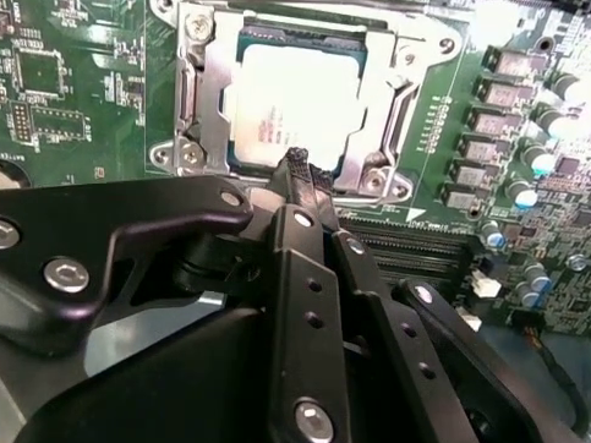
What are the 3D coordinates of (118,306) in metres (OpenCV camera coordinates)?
(-0.035, 0.017, 0.092)

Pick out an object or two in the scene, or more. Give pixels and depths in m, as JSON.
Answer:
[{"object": "cpu", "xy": [294, 100], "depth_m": 0.166}, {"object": "motherboard", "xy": [56, 65], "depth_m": 0.167}]

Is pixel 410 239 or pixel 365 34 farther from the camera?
pixel 410 239

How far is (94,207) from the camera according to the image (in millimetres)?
86

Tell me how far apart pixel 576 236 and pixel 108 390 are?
20.1cm

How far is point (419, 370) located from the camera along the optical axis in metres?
0.08

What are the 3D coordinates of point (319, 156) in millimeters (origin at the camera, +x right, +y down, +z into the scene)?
(9, -24, 177)

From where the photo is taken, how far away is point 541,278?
0.21 meters

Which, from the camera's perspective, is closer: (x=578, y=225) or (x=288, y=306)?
(x=288, y=306)

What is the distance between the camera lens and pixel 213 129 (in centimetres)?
17.3

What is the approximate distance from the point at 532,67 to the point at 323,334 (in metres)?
0.13

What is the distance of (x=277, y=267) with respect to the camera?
0.10 meters

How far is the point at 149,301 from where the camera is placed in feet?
0.33

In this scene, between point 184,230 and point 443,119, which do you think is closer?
point 184,230

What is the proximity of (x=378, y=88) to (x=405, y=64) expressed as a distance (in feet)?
0.04

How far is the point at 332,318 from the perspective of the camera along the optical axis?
86 mm

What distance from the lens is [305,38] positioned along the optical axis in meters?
0.16

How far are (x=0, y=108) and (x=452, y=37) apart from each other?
165 mm
